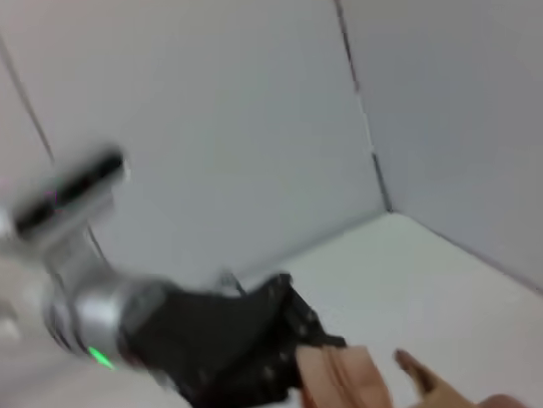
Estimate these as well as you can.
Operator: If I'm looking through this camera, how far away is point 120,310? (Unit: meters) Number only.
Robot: 0.358
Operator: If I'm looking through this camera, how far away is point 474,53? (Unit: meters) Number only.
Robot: 0.552
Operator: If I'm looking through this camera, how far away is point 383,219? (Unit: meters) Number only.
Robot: 0.893
